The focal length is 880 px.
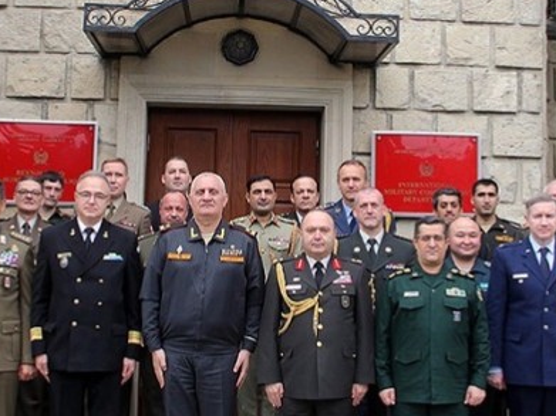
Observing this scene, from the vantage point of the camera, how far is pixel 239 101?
7711mm

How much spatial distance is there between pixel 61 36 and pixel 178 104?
45.4 inches

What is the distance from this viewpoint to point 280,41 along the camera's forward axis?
7.76 meters

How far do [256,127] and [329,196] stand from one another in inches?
36.4

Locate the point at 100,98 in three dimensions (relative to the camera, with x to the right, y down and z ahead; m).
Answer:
(-1.53, -0.94, 7.54)

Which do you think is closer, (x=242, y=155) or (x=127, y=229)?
(x=127, y=229)

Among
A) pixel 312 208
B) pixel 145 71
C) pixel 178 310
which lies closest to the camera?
pixel 178 310

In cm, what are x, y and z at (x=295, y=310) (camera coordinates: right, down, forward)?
(10, 57, 494)

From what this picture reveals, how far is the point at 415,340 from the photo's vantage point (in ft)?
16.2

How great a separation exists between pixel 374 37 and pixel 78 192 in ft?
9.94

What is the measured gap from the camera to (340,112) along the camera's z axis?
25.3 feet

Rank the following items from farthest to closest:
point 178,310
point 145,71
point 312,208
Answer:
point 145,71 > point 312,208 > point 178,310

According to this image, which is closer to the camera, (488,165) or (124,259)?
(124,259)

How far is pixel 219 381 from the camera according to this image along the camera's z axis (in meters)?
4.88

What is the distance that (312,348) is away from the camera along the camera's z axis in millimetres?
4853

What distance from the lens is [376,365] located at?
16.4 ft

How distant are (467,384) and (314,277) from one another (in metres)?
1.03

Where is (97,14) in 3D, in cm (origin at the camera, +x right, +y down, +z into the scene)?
(-147, -158, 717)

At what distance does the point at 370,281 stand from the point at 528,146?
3226 mm

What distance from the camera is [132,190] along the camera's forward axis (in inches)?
294

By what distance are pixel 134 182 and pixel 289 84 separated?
1.59 m

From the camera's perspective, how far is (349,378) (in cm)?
488

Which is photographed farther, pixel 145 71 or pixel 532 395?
pixel 145 71
